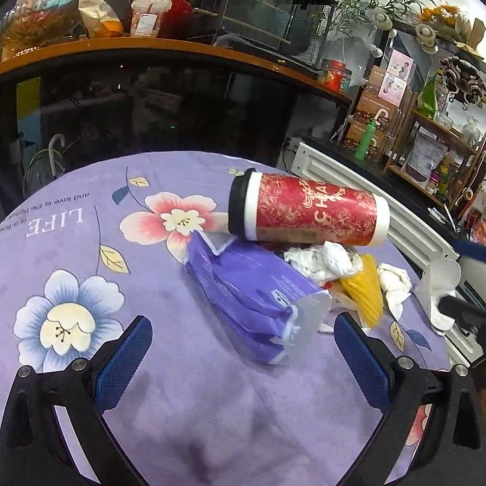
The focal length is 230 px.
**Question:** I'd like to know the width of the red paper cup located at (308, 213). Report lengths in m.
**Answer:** 0.070 m.

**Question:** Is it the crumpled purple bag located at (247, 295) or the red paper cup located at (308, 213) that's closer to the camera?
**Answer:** The crumpled purple bag.

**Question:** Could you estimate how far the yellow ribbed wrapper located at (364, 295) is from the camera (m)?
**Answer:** 0.222 m.

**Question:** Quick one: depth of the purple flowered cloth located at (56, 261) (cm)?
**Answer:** 20.5 cm.

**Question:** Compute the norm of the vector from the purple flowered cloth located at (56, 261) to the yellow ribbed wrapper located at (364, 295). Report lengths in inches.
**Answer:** 14.0 in.

